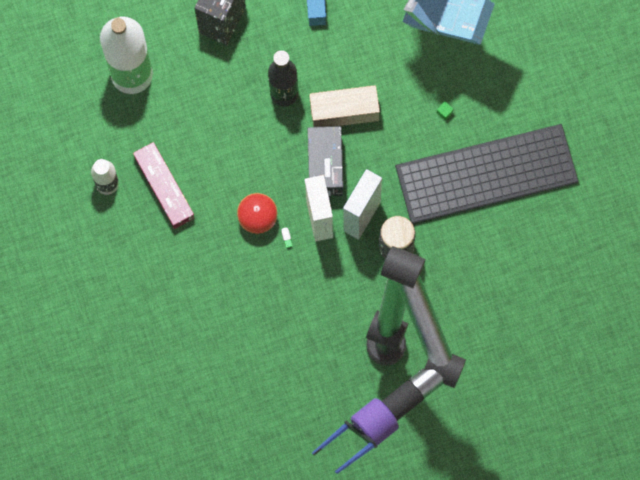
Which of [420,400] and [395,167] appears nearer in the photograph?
[420,400]

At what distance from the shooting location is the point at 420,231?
5048mm

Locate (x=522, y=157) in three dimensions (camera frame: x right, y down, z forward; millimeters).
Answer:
(419, -171, 5067)

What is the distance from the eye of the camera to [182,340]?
16.395 feet

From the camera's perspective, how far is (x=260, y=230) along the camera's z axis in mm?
5002

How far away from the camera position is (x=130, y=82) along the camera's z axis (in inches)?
198.97

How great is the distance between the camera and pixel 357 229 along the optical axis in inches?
195.64

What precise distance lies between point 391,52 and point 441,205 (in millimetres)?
353

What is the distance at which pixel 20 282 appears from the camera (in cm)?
503.1

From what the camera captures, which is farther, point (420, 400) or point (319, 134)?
point (319, 134)

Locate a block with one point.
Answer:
[344,107]

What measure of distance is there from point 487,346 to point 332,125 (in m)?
0.565

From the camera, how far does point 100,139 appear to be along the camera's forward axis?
16.747 ft

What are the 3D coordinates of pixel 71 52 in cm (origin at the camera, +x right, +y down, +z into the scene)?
(-52.3, -39.5, 515.2)

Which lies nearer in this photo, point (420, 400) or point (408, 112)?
point (420, 400)

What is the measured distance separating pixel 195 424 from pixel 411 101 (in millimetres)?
814

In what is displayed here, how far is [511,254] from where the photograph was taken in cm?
503.4

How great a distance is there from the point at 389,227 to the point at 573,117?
48.8 cm
